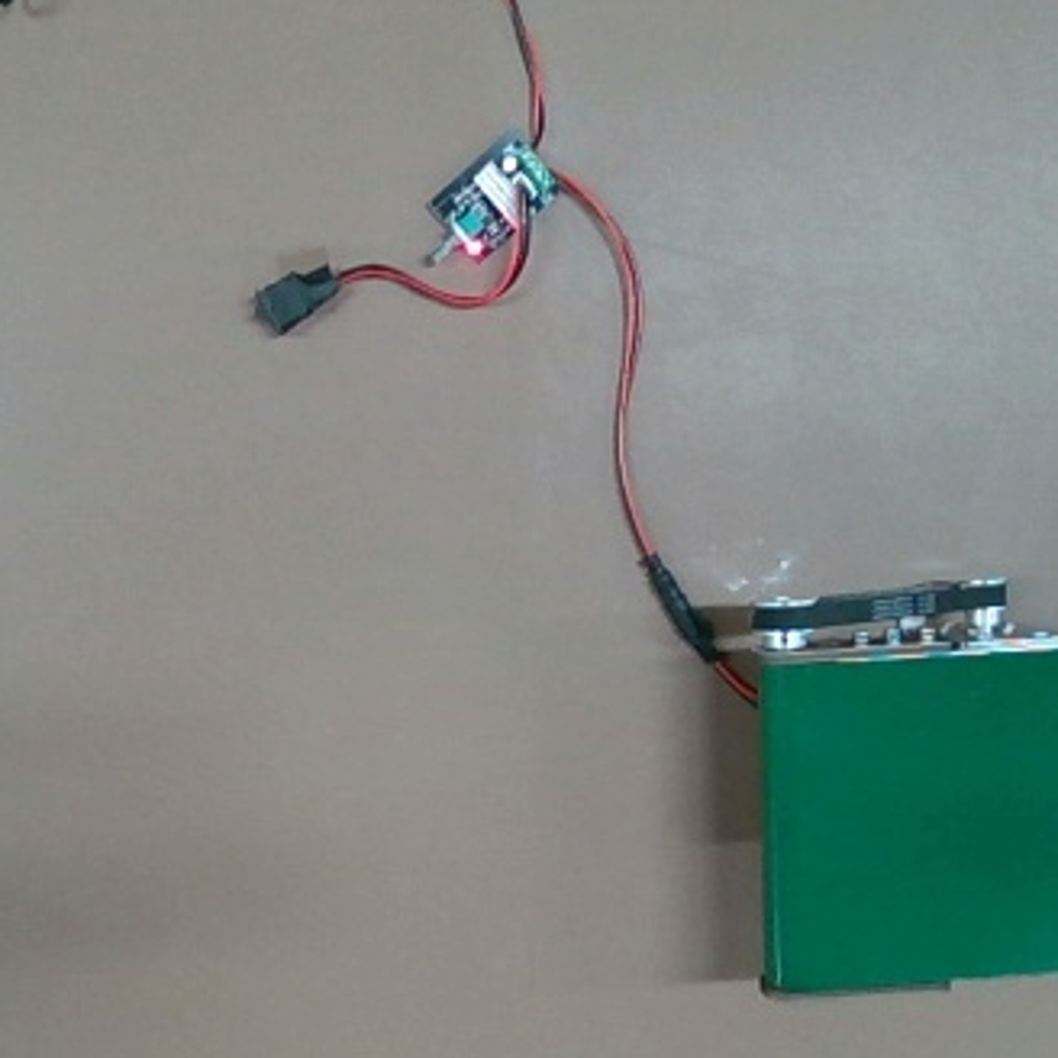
Q1. Which way does the black connector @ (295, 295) travel if it's shoved inward, toward the photo's middle, left or right?
(1) left
(2) right
A1. (2) right

Q2. Which side, left or right, should the arm veer to avoid clipping the black connector?
(1) right
(2) left
A2. (1) right

